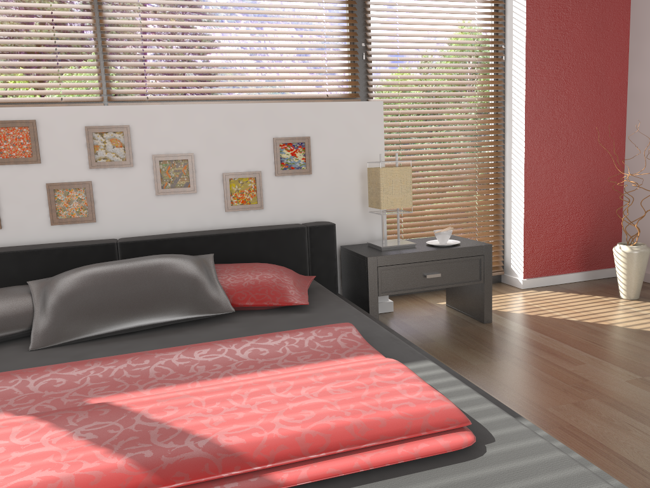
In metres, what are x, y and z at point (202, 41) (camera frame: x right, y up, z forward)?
(-0.67, 1.11, 3.10)

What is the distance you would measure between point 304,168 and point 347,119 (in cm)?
36

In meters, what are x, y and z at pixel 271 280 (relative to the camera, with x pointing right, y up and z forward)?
(-0.22, -0.15, 2.33)

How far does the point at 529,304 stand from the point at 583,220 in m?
0.85

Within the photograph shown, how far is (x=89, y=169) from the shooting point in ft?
8.88

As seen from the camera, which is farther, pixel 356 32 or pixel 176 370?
pixel 356 32

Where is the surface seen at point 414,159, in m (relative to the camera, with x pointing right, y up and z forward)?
(0.56, 0.53, 3.51)

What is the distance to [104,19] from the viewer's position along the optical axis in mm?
2941

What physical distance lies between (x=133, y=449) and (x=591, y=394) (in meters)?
1.69

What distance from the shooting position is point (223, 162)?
289cm

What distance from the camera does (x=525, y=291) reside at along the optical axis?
3596 mm

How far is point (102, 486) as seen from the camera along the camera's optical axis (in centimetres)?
101

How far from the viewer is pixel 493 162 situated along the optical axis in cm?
371

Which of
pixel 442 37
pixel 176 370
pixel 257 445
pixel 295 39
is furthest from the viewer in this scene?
pixel 442 37

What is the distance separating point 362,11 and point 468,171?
120 cm

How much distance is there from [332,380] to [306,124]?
6.12 ft

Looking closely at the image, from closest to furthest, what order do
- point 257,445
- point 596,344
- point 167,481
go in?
1. point 167,481
2. point 257,445
3. point 596,344

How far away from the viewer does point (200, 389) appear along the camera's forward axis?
1.41 metres

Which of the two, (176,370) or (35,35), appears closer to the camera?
(176,370)

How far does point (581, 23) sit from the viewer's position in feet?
11.6

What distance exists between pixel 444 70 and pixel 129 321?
2481 mm

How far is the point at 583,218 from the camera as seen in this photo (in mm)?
3757
